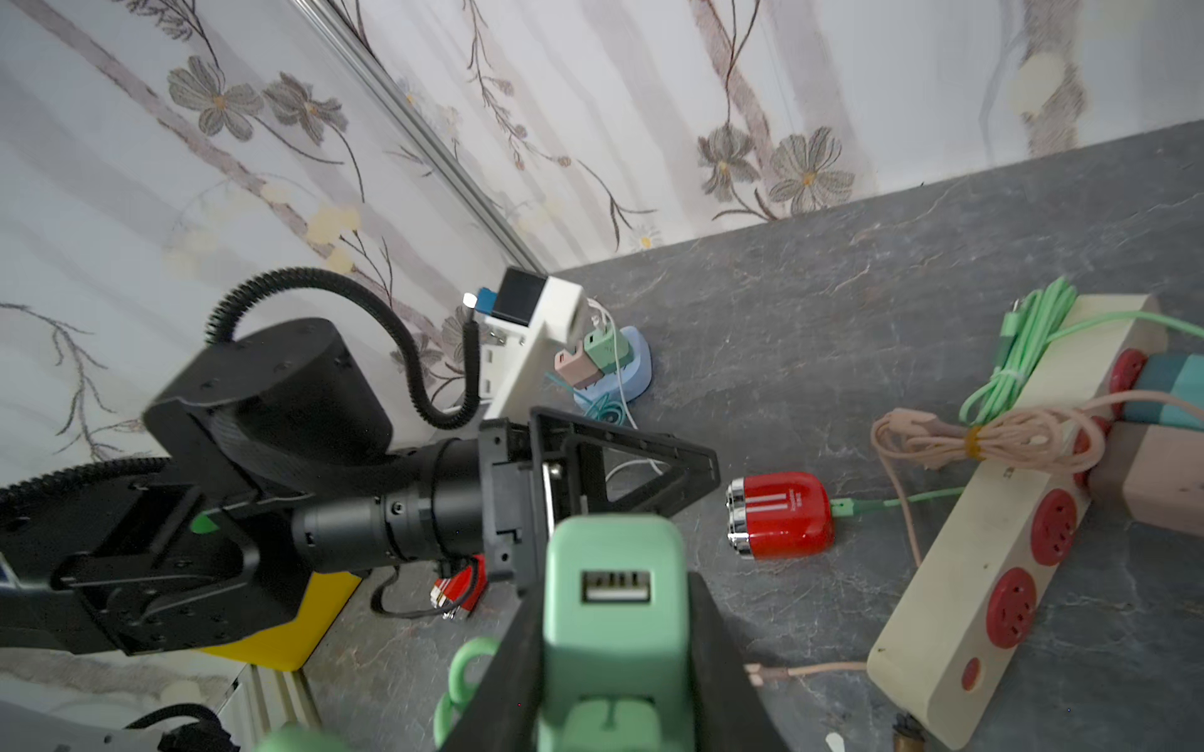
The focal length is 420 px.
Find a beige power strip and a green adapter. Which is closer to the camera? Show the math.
Beige power strip: pixel (955, 630), depth ≈ 19.8 cm
Green adapter: pixel (616, 703), depth ≈ 6.8 cm
Comparison: 6.8 < 19.8
Closer to the camera: green adapter
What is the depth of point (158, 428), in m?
0.167
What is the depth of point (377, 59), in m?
0.711
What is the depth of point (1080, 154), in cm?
36.1
